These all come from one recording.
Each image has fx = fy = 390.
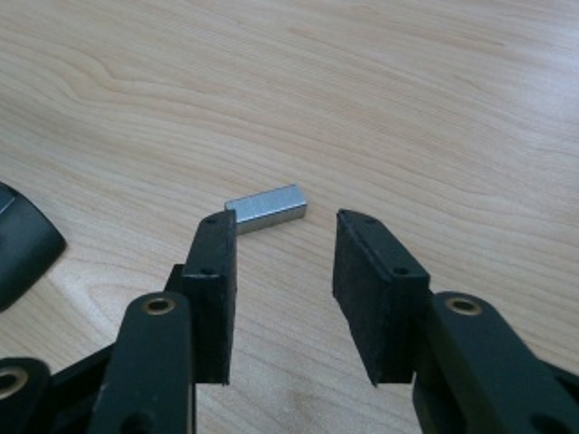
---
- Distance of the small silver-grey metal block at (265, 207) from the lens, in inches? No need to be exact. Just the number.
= 7
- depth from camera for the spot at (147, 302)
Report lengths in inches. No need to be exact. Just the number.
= 3
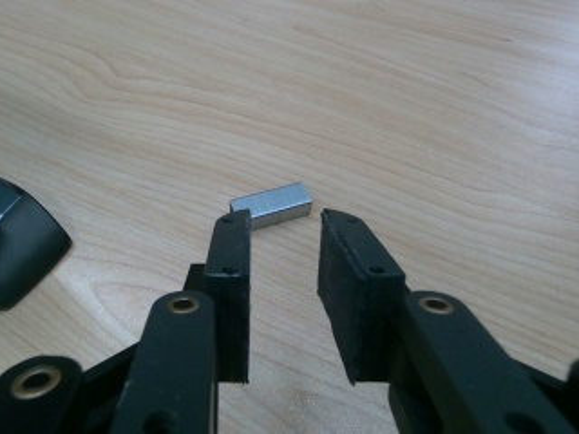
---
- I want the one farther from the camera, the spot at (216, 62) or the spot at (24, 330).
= spot at (216, 62)
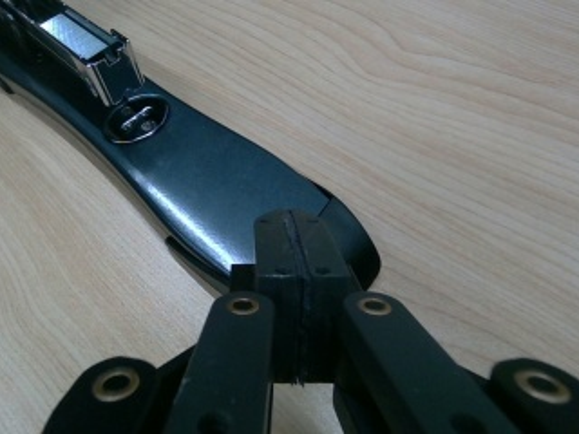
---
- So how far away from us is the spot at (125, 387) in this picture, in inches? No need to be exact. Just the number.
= 2
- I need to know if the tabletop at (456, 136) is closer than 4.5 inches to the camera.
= No.
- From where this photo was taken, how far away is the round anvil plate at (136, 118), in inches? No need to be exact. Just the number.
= 6
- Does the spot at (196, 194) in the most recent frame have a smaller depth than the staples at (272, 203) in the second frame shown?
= Yes.
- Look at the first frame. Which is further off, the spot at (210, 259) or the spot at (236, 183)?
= spot at (236, 183)
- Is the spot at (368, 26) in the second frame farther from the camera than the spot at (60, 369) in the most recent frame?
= Yes.
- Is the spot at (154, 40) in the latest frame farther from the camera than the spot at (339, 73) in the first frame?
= No.
